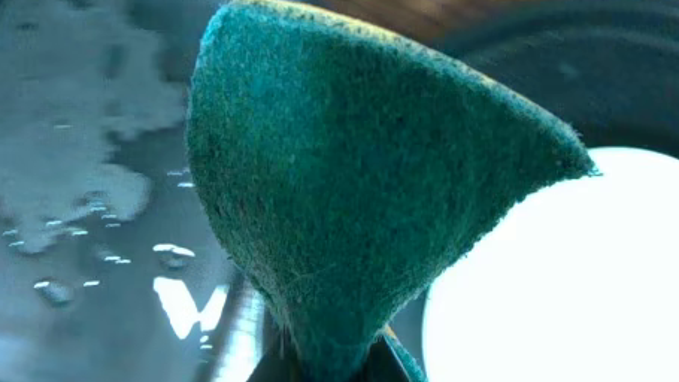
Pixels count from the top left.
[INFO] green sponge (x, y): (355, 190)
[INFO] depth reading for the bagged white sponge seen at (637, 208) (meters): not in this picture
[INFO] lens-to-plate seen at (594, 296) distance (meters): 0.278
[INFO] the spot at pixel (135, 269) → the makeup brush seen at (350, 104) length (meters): makeup brush not visible
